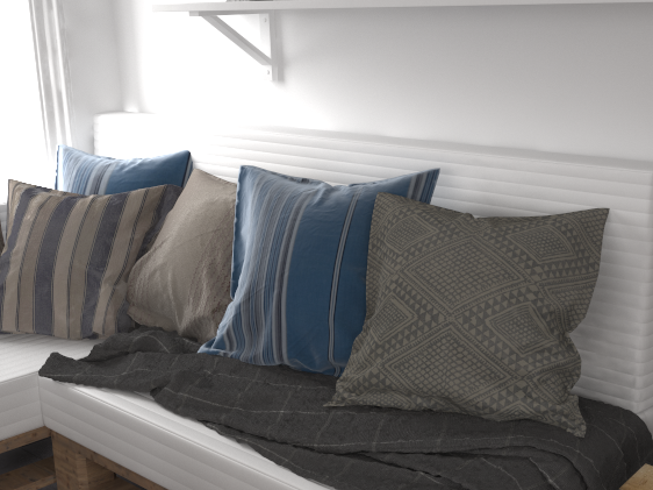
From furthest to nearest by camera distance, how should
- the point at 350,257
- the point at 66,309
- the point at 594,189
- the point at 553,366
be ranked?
the point at 66,309 → the point at 350,257 → the point at 594,189 → the point at 553,366

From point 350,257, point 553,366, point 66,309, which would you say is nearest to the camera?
point 553,366

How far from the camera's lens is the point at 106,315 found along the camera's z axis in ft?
8.54

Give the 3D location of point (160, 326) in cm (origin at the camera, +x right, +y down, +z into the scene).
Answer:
(-41, 20, 258)

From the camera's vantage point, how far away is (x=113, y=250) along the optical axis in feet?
8.81

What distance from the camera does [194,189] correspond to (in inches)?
106

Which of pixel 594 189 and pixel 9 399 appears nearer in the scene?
pixel 594 189

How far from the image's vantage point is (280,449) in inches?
74.9

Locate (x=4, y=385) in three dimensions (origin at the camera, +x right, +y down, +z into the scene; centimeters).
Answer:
(-74, 32, 239)

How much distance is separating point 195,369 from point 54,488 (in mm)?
772

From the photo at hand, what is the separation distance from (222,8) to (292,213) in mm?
597

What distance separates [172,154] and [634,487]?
1.75m

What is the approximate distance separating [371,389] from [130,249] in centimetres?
96

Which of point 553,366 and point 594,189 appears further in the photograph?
point 594,189

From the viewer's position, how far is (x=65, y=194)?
288 centimetres

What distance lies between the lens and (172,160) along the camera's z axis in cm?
299

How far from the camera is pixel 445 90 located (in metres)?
2.43

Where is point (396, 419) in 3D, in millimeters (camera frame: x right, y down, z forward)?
(133, 330, 1937)

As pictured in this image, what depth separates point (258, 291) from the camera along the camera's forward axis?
2.26 meters

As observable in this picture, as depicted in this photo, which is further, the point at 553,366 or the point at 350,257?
the point at 350,257

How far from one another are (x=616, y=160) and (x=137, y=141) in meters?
1.62

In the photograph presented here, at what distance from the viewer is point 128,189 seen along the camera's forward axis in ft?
9.70

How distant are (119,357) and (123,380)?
147 millimetres
